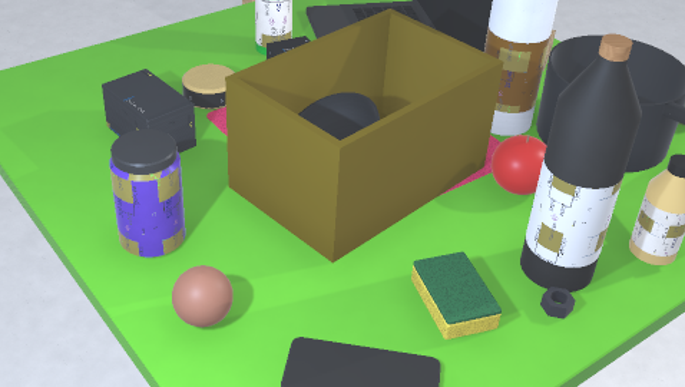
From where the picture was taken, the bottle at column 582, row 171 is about 92.4 centimeters away.
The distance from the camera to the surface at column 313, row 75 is 115.4 centimeters.
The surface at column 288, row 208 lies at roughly 106.8 centimeters from the camera.
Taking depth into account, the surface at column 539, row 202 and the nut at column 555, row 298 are 11.7 centimeters apart.
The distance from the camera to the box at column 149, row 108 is 116.3 centimeters.
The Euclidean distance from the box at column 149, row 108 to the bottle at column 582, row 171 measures 57.8 centimeters.
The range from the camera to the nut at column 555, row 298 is 101.4 centimeters.
